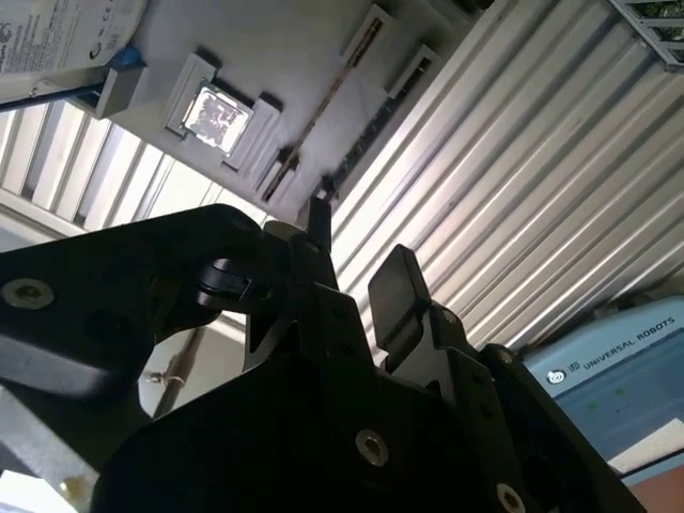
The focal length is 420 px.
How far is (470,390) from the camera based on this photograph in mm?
86

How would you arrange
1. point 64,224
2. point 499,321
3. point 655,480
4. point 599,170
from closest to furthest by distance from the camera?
point 599,170, point 64,224, point 499,321, point 655,480

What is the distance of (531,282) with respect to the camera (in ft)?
1.20

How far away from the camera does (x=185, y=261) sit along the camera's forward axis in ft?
0.29

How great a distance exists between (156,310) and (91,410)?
2.4 cm

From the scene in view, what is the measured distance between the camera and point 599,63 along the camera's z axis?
27.8cm

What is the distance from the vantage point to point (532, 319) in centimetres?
38.7

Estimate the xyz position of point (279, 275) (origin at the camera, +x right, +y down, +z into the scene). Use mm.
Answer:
(-15, 5, 104)

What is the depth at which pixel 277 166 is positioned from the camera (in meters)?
0.28

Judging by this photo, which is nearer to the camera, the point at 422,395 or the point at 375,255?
the point at 422,395

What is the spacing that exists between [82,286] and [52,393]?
1.8 centimetres

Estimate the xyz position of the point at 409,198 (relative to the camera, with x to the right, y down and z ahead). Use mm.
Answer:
(53, -44, 327)

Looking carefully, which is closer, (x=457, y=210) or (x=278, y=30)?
(x=278, y=30)

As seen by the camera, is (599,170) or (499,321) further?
(499,321)

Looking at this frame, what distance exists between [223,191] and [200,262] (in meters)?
0.24

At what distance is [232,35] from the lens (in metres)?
0.26

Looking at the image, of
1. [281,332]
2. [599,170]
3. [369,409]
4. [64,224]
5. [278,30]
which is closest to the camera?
[369,409]

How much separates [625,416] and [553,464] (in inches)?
16.15

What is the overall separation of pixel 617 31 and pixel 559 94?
0.05 meters

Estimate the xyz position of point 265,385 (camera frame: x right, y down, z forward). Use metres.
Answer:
(-0.013, 0.023, 0.075)

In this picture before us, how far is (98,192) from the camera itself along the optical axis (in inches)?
12.75

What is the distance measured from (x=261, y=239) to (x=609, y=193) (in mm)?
318

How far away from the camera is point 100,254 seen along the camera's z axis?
0.08 meters
